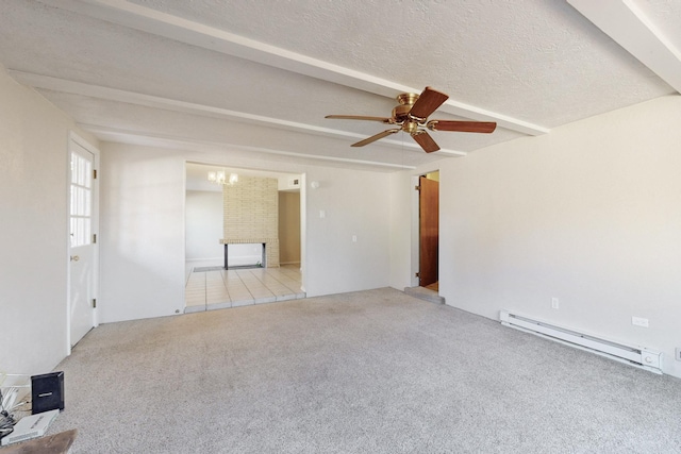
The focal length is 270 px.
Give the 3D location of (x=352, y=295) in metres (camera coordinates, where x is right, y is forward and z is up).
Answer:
(0.23, 5.14, -1.28)

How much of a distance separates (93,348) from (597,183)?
553 centimetres

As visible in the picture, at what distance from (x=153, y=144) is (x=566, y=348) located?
219 inches

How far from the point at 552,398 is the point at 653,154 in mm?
2314

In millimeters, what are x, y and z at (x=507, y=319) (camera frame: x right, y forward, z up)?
(2136, 3512, -1187)

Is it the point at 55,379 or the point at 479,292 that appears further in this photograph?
the point at 479,292

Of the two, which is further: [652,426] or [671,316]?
[671,316]

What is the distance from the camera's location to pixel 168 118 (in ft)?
9.11

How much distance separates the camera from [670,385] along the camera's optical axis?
7.26 feet

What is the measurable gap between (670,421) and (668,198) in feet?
5.79

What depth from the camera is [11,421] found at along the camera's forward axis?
5.43ft

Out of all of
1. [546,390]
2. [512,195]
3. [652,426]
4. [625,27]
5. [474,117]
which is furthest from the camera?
[512,195]

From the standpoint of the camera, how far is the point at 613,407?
1.95 m

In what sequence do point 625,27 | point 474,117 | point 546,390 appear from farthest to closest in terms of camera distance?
1. point 474,117
2. point 546,390
3. point 625,27

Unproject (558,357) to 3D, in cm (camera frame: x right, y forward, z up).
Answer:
(214, 270, -129)

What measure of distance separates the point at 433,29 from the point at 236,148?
3.00 meters

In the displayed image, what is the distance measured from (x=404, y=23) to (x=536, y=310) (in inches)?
135

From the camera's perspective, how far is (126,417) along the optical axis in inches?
73.5

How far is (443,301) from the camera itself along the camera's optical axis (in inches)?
178

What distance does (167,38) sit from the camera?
5.23ft

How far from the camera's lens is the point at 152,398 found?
81.7 inches

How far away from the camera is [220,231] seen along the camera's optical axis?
8805mm

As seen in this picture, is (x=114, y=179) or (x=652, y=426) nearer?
(x=652, y=426)
